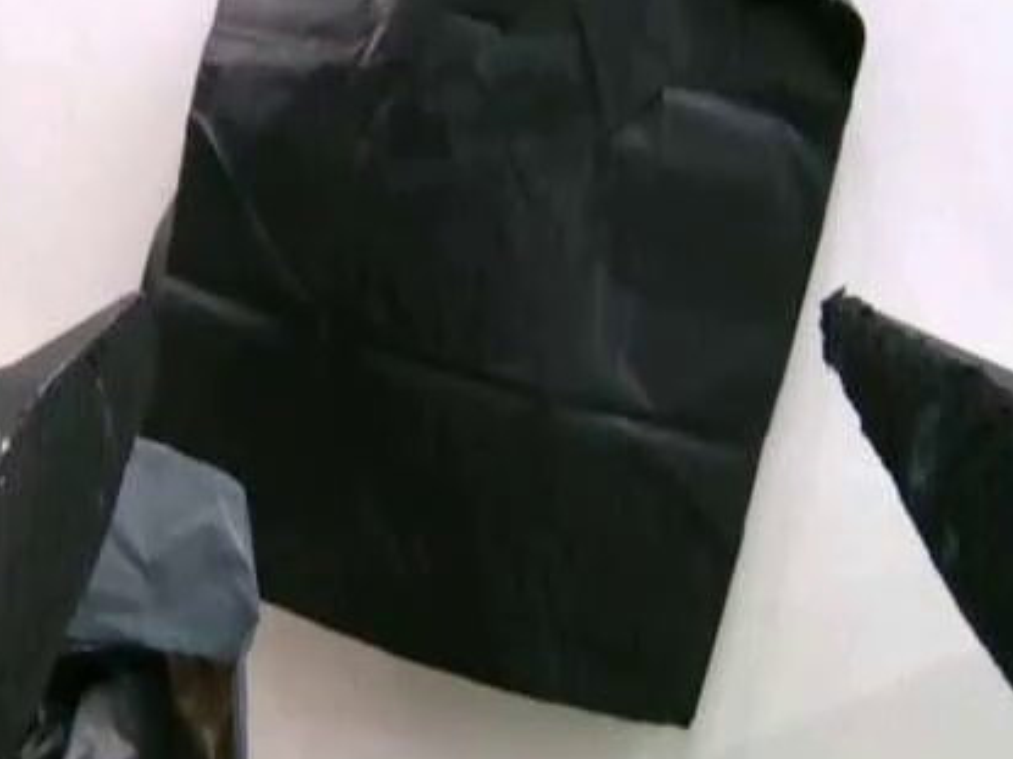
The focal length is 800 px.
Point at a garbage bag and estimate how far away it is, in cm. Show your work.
Pixel: (479, 262)
Endpoints: (193, 101), (812, 260)
Size in the image = √((812 - 193)² + (260 - 101)²) = 639 px
Real size ≈ 29.8 cm
Distance = focal length × real size / size in the image = 800 × 29.8 / 639 = 37.3 cm
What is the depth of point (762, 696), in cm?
37.7
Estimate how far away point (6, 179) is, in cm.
48.5
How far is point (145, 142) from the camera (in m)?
0.454
